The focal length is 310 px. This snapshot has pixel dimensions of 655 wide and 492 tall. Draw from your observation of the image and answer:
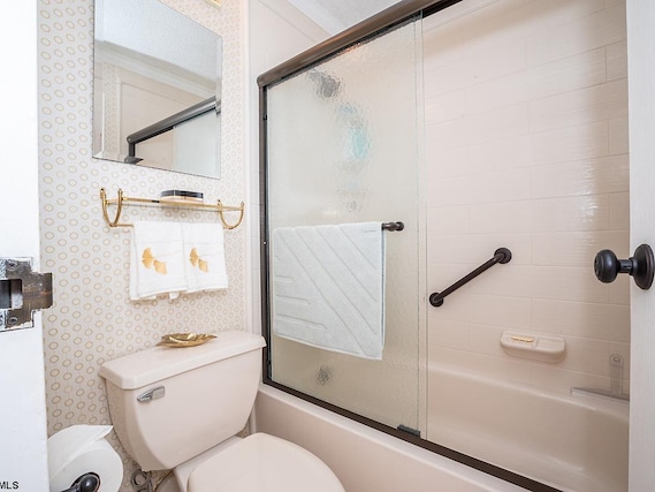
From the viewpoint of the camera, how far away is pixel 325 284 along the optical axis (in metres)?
1.20

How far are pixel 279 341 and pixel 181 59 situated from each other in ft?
4.08

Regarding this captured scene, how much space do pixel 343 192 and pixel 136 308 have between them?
0.85 meters

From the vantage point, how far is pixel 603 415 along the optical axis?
118 centimetres

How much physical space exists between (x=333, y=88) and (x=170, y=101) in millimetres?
628

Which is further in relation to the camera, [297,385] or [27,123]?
[297,385]

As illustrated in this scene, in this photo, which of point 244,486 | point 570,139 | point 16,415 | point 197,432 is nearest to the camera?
point 16,415

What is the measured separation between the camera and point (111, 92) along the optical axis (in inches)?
40.2

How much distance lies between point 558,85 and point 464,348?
131 centimetres

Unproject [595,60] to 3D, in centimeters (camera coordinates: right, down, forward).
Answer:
(112, -77, 126)

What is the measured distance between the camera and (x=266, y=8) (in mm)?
1511

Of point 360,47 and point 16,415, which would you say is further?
point 360,47

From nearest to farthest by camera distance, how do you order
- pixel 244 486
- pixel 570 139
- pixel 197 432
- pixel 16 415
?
pixel 16 415 → pixel 244 486 → pixel 197 432 → pixel 570 139

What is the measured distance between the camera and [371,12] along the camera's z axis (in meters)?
1.74

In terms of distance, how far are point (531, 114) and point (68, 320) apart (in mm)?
1972

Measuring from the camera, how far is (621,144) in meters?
1.20

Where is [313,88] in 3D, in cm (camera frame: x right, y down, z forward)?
(-6, -67, 131)

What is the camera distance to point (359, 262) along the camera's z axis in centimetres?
110

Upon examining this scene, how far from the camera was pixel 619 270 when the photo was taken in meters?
0.47

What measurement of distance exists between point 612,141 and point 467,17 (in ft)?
3.09

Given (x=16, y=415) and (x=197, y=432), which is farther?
(x=197, y=432)

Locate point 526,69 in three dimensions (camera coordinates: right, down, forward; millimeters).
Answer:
(933, -825, 1419)

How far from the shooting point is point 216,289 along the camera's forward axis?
4.12 feet
